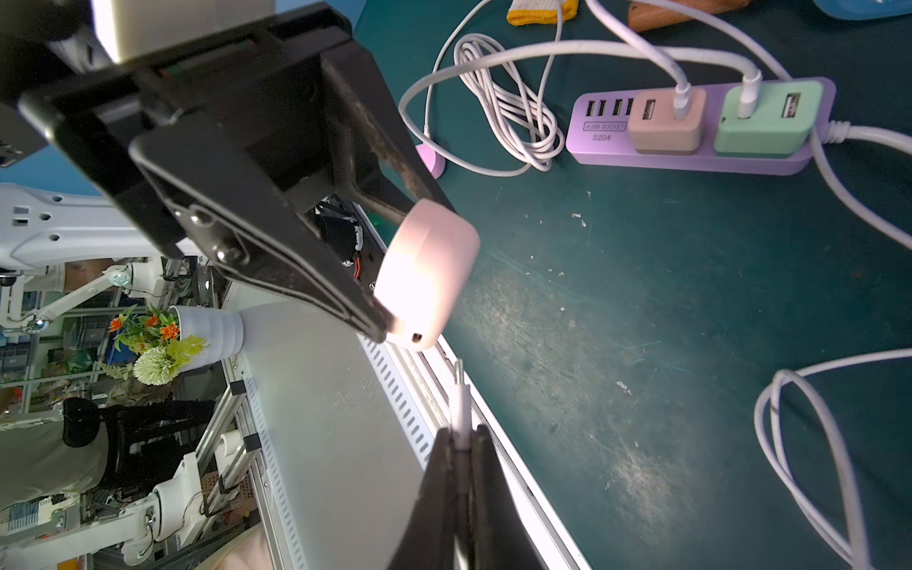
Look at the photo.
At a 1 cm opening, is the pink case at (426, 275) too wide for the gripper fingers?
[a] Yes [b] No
a

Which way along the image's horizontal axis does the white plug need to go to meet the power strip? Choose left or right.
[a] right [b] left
a

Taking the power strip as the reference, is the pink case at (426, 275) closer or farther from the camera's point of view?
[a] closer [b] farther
a

